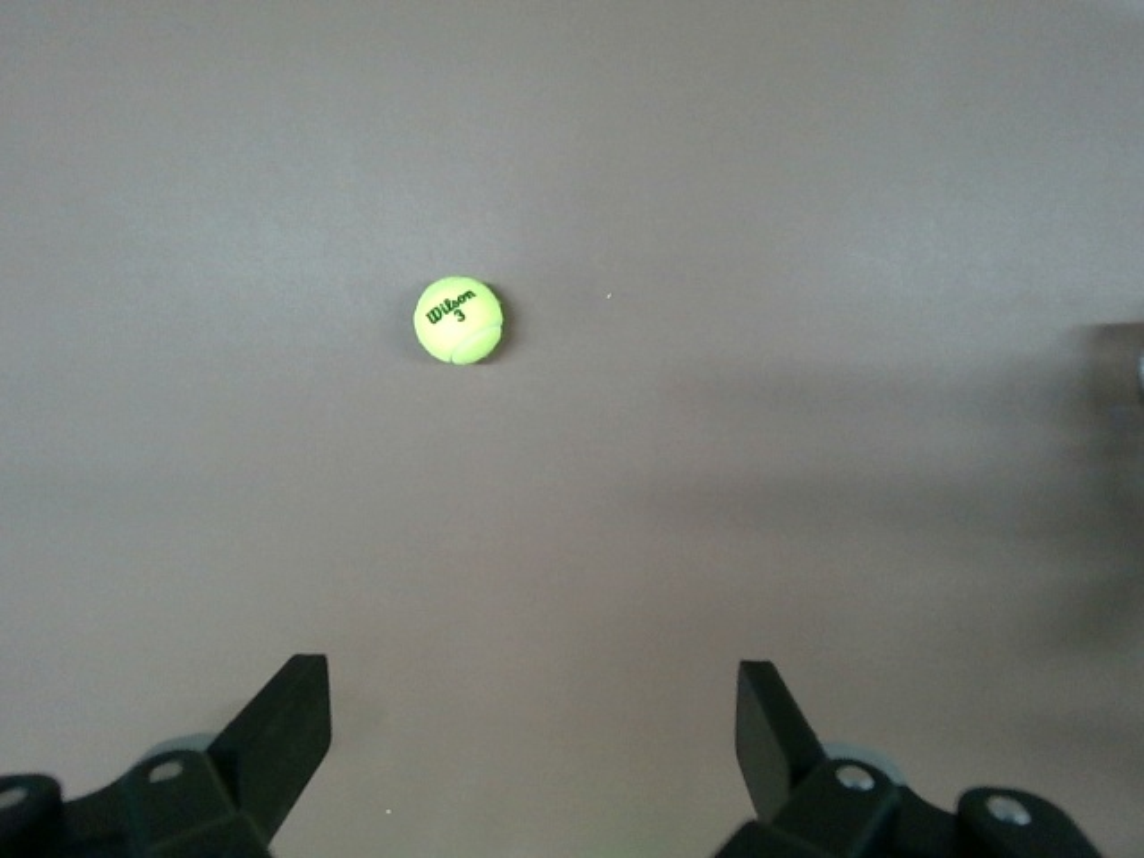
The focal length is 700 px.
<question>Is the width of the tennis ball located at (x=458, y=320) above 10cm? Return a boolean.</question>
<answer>false</answer>
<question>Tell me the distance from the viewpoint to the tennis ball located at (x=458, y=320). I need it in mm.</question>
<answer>526mm</answer>
